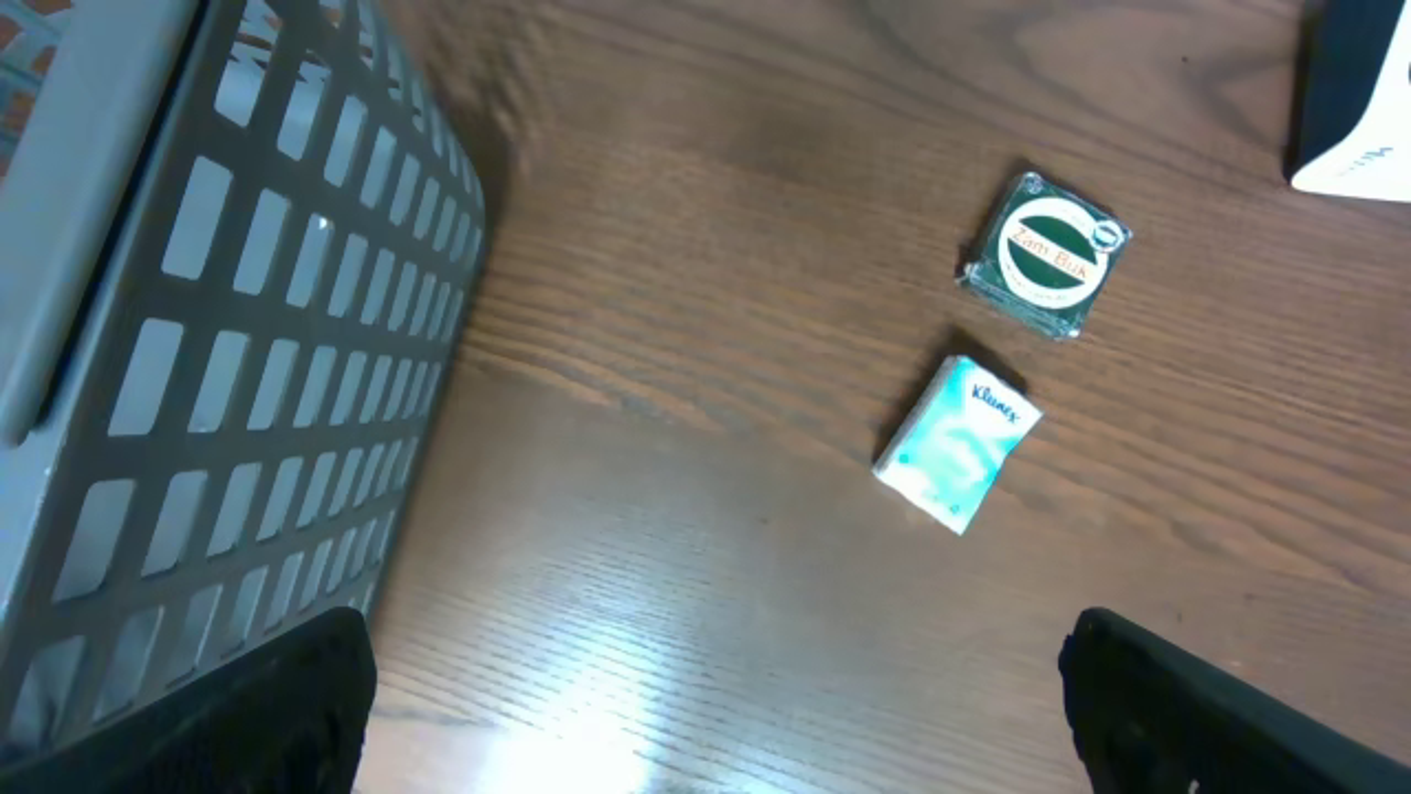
Would cropping away the right half of the photo leave the part of the grey lattice-walled plastic basket @ [243, 201] in it? -> Yes
Which side should I shove the mint wipes pack from, left or right, so it slides out of the frame across the closer side edge? -> Left
